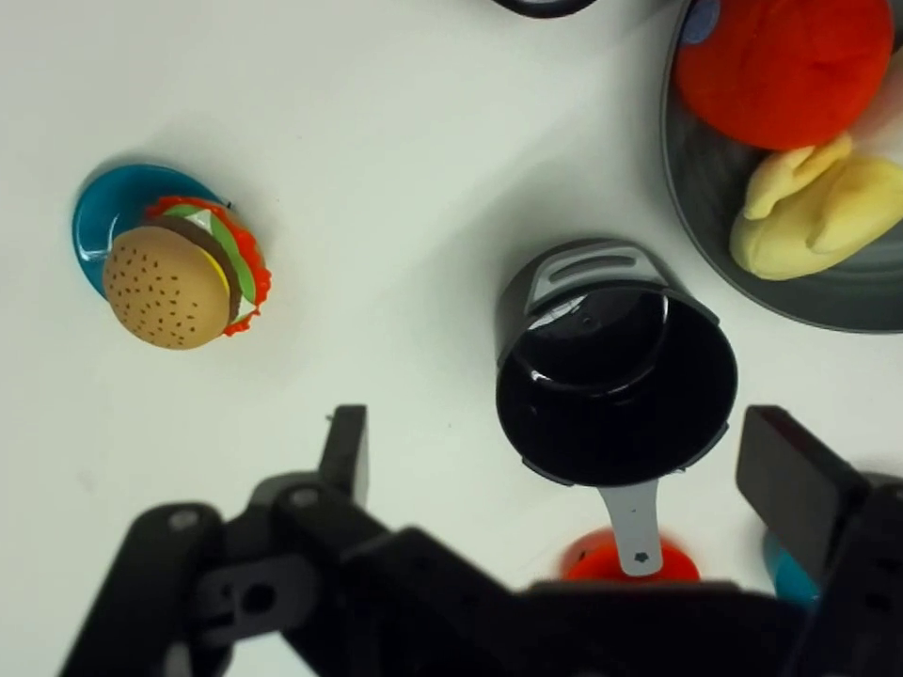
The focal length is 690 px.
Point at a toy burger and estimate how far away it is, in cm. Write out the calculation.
Position in the image: (186, 278)
Endpoints: (129, 330), (242, 227)
Span in the image = √((242 - 129)² + (330 - 227)²) = 153 px
True span ≈ 7.6 cm
Distance from the camera = focal length · true span / span in the image = 690 · 7.6 / 153 = 34.3 cm
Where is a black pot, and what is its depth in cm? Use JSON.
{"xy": [617, 363], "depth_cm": 39.8}
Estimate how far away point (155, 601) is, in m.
0.091
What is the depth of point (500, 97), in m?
0.345
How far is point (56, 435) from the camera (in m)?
0.465
